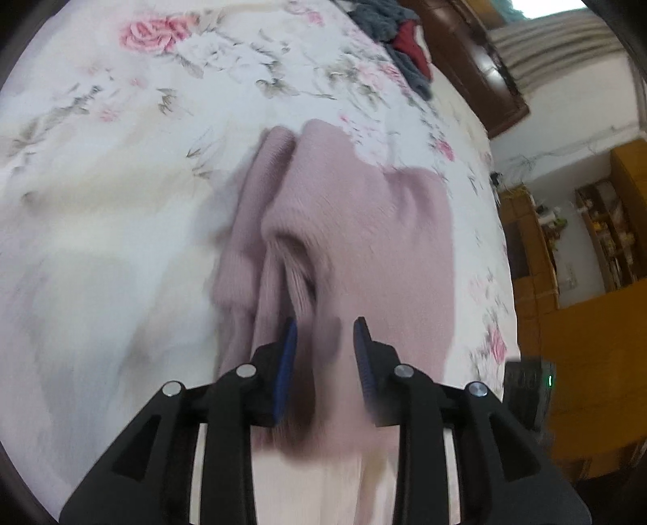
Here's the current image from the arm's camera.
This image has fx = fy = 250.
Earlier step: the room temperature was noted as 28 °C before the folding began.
**Estimate depth: the floral bedspread seen at (121, 182). In inches, please. Round it.**
4

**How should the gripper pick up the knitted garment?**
Pinch a raised fold gently.

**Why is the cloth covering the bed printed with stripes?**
It isn't striped; it has a floral print.

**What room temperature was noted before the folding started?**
The noted room temperature was 28 °C.

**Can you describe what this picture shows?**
A black two-fingered gripper is held over a pink knitted garment lying on a white floral bedspread, with wooden furniture in the background.

